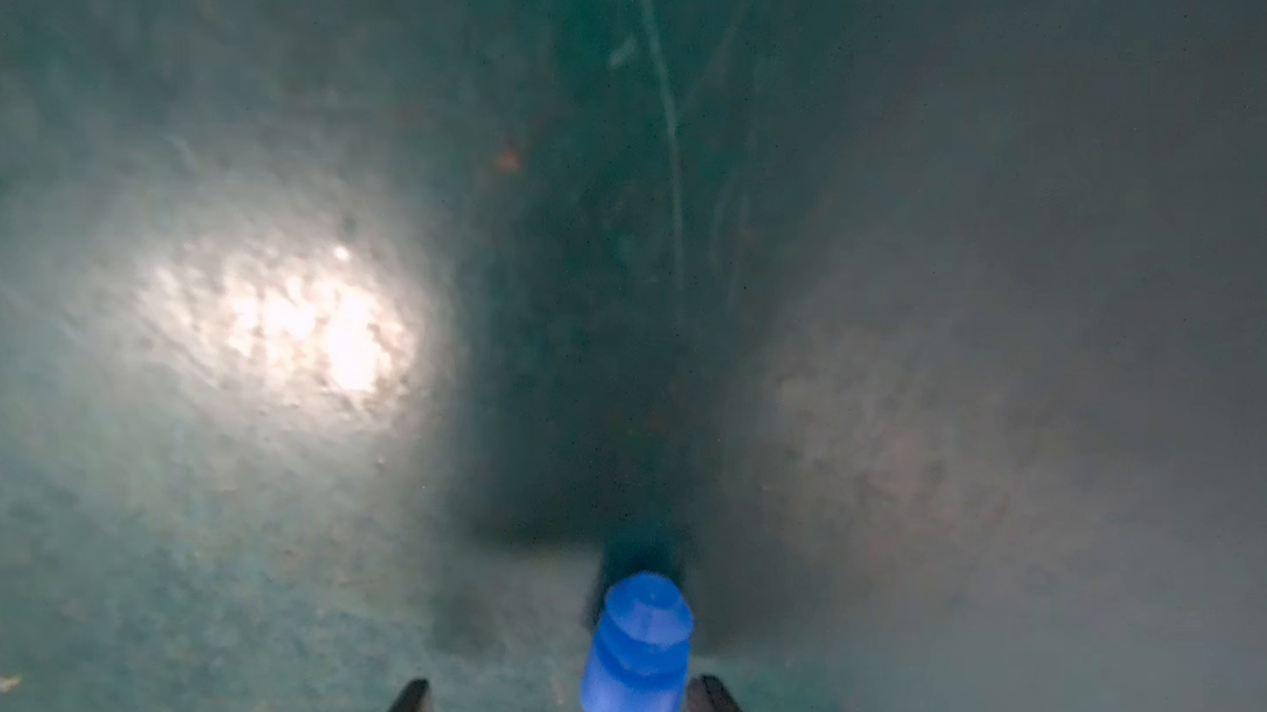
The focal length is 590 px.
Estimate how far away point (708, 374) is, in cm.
7.5
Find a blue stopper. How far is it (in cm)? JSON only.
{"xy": [640, 644], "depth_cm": 8.7}
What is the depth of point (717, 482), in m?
0.083
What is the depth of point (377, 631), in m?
0.101
